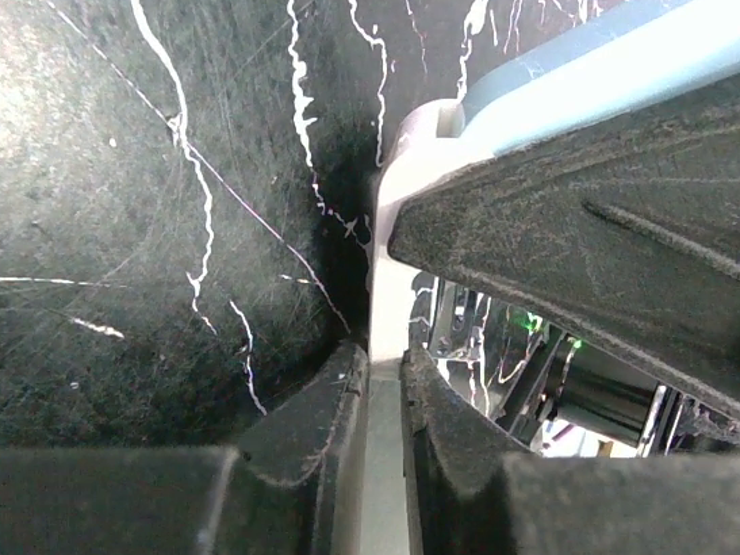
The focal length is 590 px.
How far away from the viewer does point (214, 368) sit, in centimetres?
11.0 cm

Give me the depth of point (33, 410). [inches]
3.2 in

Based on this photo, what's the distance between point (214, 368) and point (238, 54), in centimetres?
5.5 cm

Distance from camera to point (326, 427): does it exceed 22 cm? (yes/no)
no

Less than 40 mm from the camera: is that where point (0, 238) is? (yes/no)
no

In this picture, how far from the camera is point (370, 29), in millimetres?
119 mm

